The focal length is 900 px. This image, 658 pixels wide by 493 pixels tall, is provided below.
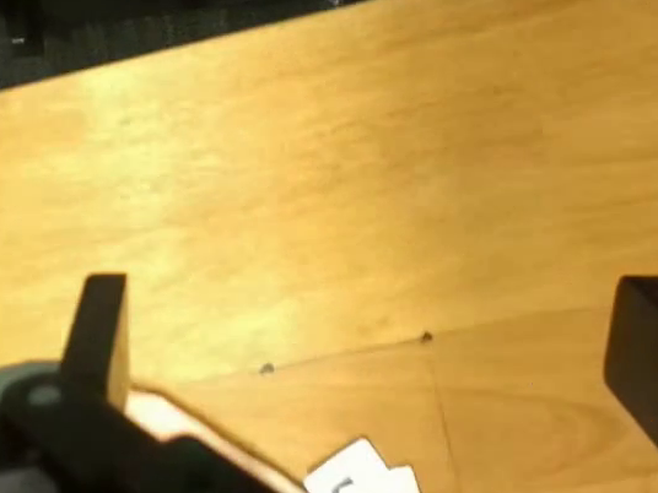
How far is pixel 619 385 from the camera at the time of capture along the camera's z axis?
16.9 centimetres

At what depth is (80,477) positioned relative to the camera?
9.6 cm

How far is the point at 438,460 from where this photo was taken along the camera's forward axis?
1.316 feet

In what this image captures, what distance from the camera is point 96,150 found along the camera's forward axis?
0.38m

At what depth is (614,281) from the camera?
39.1cm

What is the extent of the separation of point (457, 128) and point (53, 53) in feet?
3.16

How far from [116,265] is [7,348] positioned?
6.2cm

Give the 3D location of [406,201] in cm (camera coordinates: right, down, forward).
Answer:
(3.2, -1.9, 38.4)

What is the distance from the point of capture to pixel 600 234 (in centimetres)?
38.8

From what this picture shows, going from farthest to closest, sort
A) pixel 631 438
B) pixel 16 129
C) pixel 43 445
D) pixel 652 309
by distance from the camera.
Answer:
pixel 631 438 → pixel 16 129 → pixel 652 309 → pixel 43 445

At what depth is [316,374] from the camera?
0.39m

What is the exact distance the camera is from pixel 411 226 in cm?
38.5

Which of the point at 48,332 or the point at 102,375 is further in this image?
the point at 48,332

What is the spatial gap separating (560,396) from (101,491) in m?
0.33

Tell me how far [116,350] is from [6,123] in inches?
10.88

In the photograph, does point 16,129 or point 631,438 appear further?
point 631,438

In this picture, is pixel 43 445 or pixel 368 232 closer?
pixel 43 445

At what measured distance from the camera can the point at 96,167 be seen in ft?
1.24

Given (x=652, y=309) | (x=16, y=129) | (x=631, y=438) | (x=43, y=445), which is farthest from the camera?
(x=631, y=438)

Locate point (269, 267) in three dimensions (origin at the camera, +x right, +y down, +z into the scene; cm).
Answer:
(-2.6, 0.9, 38.6)

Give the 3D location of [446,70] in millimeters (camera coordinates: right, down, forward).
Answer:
(47, -73, 376)

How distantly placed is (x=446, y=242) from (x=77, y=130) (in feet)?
0.54

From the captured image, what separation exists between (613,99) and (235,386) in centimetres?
19.6
